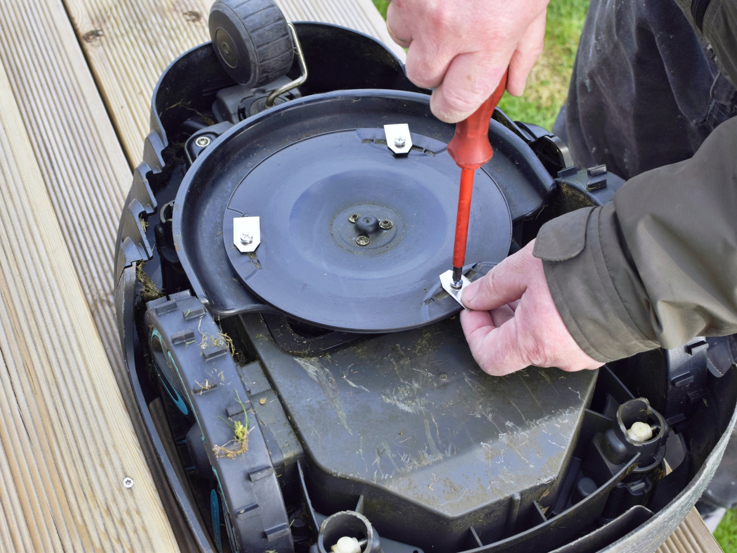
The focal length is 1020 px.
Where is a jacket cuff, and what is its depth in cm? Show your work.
Pixel: (596, 283)
Edge pixels: (567, 214), (626, 355)
Span in pixels = sqrt((626 - 567)^2 + (355 - 214)^2) = 153 px
True span ≈ 9.8 cm
Distance from the camera = focal length * true span / span in pixels = 1020 * 9.8 / 153 = 65.3 cm
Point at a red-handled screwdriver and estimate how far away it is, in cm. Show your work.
Pixel: (469, 161)
Edge pixels: (451, 285), (506, 72)
Span in pixels = sqrt((506 - 451)^2 + (285 - 72)^2) = 220 px
True span ≈ 14.5 cm
Distance from the camera = focal length * true span / span in pixels = 1020 * 14.5 / 220 = 67.2 cm
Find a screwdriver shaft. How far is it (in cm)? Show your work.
Pixel: (462, 225)
Edge pixels: (456, 287), (468, 169)
Span in pixels = sqrt((468 - 456)^2 + (287 - 169)^2) = 119 px
True span ≈ 8.1 cm
Distance from the camera = focal length * true span / span in pixels = 1020 * 8.1 / 119 = 69.4 cm
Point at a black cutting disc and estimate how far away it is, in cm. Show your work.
Pixel: (362, 230)
Edge pixels: (222, 230), (510, 230)
Span in pixels = 510 - 222 = 288 px
True span ≈ 21.5 cm
Distance from the camera = focal length * true span / span in pixels = 1020 * 21.5 / 288 = 76.1 cm
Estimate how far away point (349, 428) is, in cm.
67.0
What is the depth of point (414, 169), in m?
0.798
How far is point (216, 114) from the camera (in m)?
0.925
